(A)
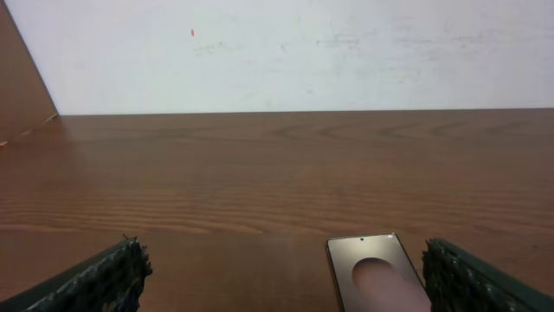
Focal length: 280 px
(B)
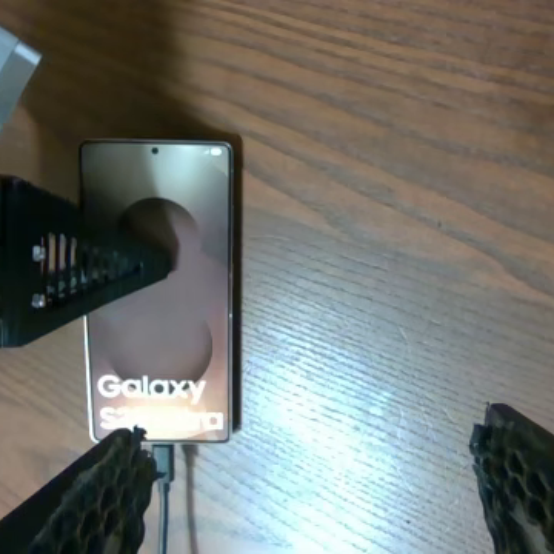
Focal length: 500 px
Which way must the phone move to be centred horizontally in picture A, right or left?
left
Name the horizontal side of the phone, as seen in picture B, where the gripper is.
right
